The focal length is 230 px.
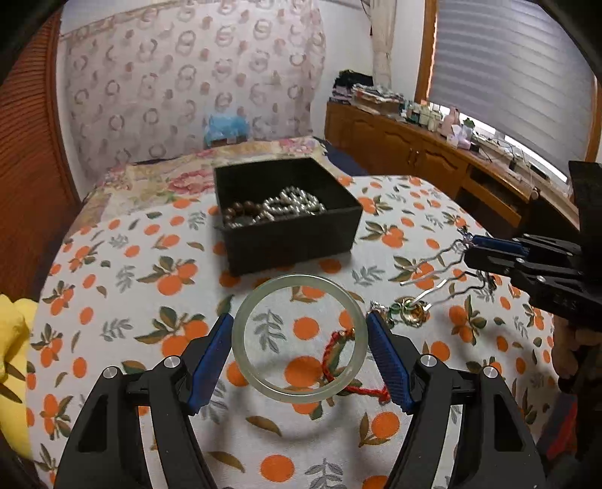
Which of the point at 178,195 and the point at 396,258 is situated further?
the point at 178,195

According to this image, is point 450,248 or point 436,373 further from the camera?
point 450,248

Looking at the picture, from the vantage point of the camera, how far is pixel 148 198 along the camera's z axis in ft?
2.733

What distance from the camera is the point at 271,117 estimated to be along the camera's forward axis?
1.796m

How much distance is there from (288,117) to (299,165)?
6.359 ft

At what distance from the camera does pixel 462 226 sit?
0.312 meters

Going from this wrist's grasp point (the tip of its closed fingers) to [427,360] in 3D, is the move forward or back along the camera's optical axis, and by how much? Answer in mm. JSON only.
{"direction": "back", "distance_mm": 58}

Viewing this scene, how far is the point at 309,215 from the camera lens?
0.188 metres

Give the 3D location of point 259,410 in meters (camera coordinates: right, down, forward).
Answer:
(-0.028, 0.103, 0.128)

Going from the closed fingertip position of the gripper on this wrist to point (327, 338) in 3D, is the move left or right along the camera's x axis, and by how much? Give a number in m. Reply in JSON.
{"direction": "right", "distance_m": 0.021}

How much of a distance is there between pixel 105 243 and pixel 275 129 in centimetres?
201.2

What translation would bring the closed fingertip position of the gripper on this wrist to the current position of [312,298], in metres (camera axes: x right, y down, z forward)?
(0.010, 0.002, 0.068)

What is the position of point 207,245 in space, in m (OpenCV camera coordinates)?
(-0.100, -0.012, 0.235)

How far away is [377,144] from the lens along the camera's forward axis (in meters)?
1.555

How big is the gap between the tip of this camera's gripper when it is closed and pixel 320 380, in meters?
0.058

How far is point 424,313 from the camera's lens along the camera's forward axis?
0.633ft

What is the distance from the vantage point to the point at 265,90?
5.308 feet

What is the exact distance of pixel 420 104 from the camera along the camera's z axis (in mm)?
1400

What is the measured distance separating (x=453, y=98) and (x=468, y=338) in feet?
6.335

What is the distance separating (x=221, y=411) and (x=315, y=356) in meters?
0.080

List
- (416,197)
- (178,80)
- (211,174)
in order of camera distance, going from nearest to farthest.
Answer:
(416,197)
(211,174)
(178,80)

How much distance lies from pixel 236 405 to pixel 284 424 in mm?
34

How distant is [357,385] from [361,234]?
0.174m

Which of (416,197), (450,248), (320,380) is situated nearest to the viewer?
(320,380)

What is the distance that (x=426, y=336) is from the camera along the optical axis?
0.574 ft

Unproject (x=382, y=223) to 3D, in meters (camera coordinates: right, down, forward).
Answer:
(0.107, -0.042, 0.289)

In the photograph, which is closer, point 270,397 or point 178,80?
point 270,397
